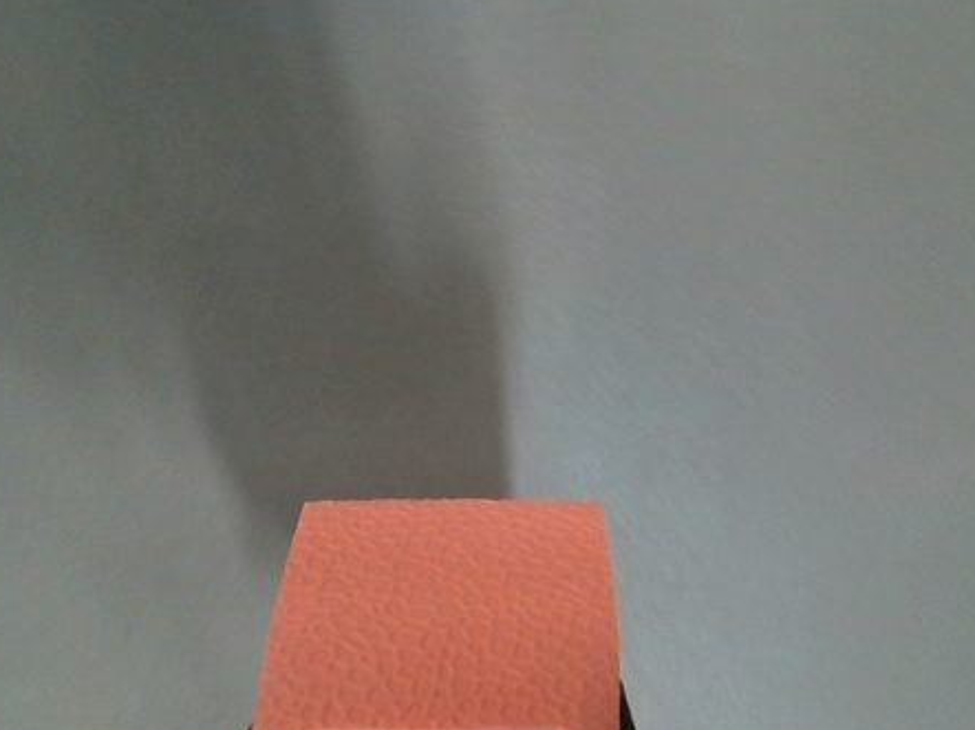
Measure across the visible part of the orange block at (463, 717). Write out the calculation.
Real size ≈ 5.4 cm
Endpoints: (256, 717), (618, 717)
Size in the image = 618 − 256 = 362 px
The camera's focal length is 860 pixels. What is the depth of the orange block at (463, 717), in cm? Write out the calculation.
Distance from the camera = focal length × real size ÷ size in the image = 860 × 5.4 ÷ 362 = 12.8 cm
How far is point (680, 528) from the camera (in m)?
0.256
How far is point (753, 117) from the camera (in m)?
0.227
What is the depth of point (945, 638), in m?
0.275
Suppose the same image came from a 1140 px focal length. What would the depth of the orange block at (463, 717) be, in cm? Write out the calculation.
Distance from the camera = focal length × real size ÷ size in the image = 1140 × 5.4 ÷ 362 = 17.0 cm
